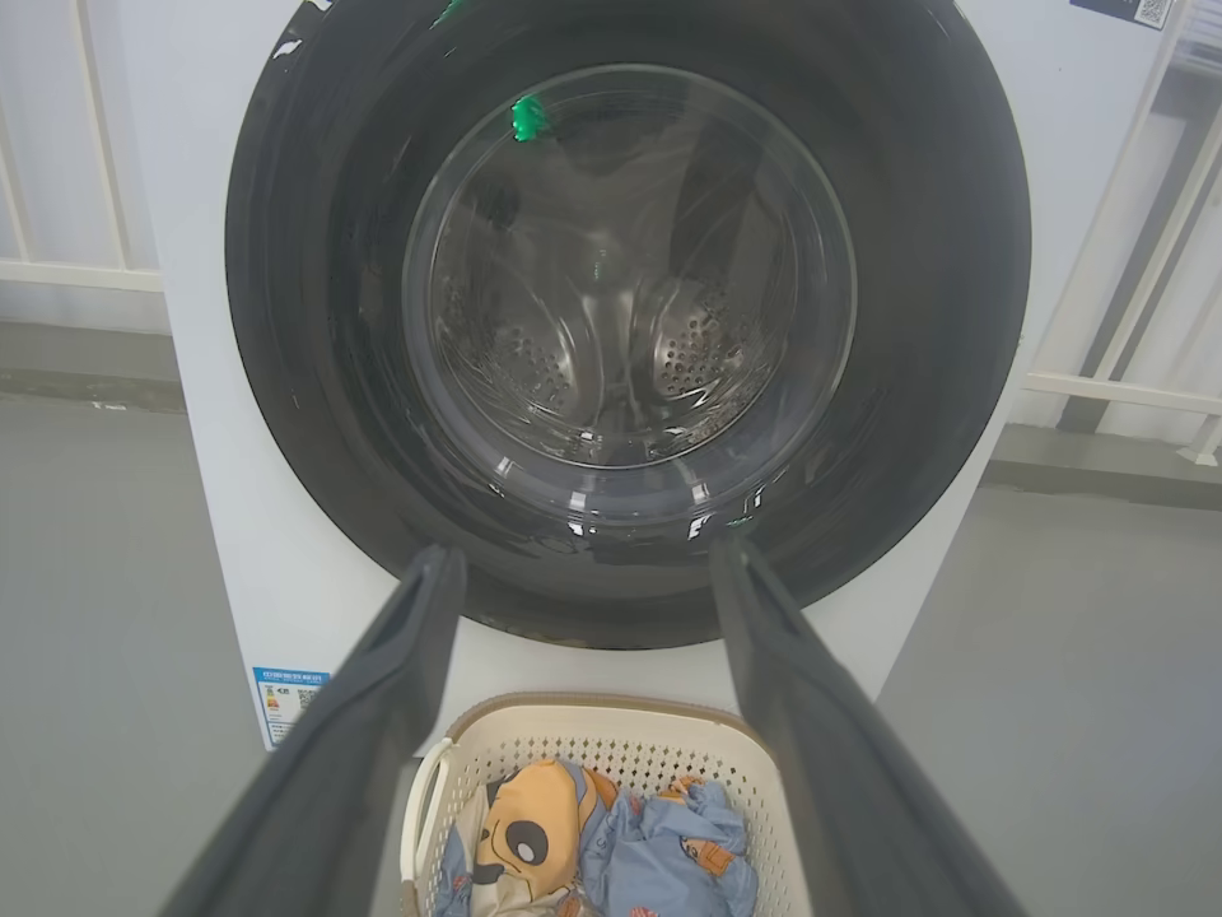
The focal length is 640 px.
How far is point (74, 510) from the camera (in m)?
0.918
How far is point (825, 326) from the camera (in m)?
0.419
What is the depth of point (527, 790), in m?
0.523
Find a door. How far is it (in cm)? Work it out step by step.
Position in the image: (937, 320)
Edge pixels: (234, 324), (1020, 324)
Size in pixels = 1020 - 234 = 786 px
True size ≈ 46.5 cm
Depth = focal length × true size / size in pixels = 640 × 46.5 / 786 = 37.9 cm
